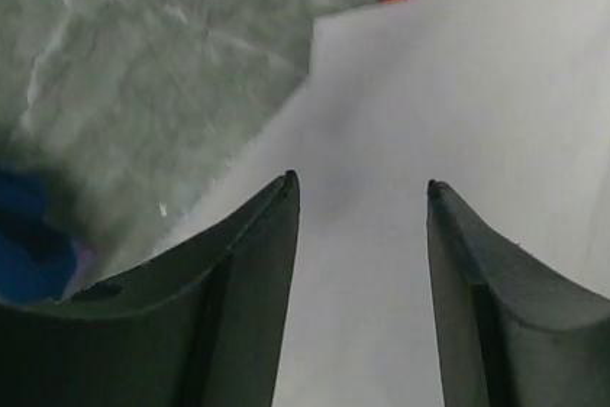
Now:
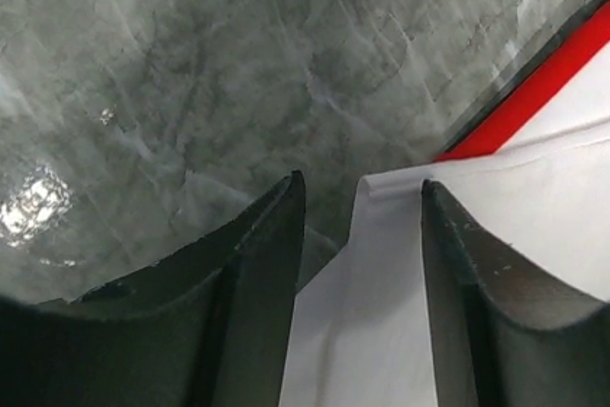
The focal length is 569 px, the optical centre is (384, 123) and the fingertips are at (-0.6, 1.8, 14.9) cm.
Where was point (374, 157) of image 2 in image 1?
[326, 14]
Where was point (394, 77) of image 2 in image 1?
out of view
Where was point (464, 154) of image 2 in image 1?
[387, 4]
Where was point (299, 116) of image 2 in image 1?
out of view
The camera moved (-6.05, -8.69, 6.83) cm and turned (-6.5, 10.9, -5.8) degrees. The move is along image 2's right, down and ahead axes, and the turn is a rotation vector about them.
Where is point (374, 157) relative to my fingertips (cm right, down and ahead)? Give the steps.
Same point in image 1: (326, 14)
Lens distortion: small
Without the rotation = (326, 14) rotated by (6.5, -10.9, 5.8) degrees = (225, -72)
Disparity in y = -72 - 157 = -229 px
Pixels from centre = -72 - 123 = -195 px
Depth = (focal length * move down - pixels from centre * move ahead) / disparity = (569 * (-8.69) - (-195) * 6.83) / (-229) = (-4944.61 - (-1331.85)) / (-229) = -3612.76 / (-229) = 15.8 cm
Right of the camera = (x - centre x) * depth / focal length = (374 - 384) * 15.8 / 569 = -0.3 cm
Down from the camera = (y - centre y) * depth / focal length = (157 - 123) * 15.8 / 569 = 0.9 cm
Offset = (right, down, depth) - fingertips = (-0.3, 0.9, 15.8) - (-0.6, 1.8, 14.9) = (0.3, -0.9, 0.9) cm
Between the fingers? maybe
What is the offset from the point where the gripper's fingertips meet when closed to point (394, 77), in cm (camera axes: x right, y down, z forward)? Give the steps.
Same point in image 1: out of view, so can't triangulate
Depth by eye ~ 15.8 cm
Right of the camera = (x - centre x) * depth / focal length = (394 - 384) * 15.8 / 569 = 0.3 cm
Down from the camera = (y - centre y) * depth / focal length = (77 - 123) * 15.8 / 569 = -1.3 cm
Offset = (right, down, depth) - fingertips = (0.3, -1.3, 15.8) - (-0.6, 1.8, 14.9) = (0.9, -3.1, 0.9) cm
Between the fingers? no
